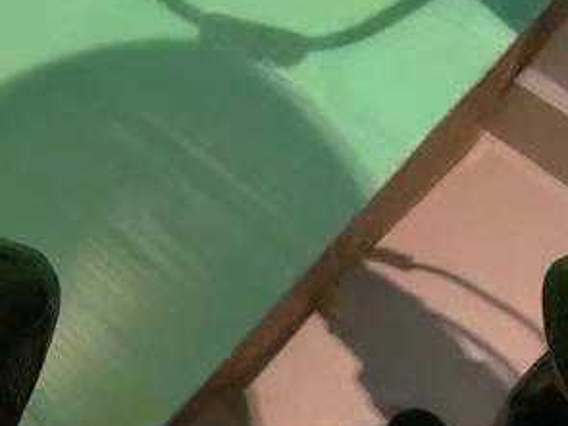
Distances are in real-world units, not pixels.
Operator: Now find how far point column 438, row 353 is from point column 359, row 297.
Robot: 3.7 inches
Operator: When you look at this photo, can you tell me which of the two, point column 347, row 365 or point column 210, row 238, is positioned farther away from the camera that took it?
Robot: Point column 347, row 365
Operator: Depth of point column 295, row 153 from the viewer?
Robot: 9.5 inches
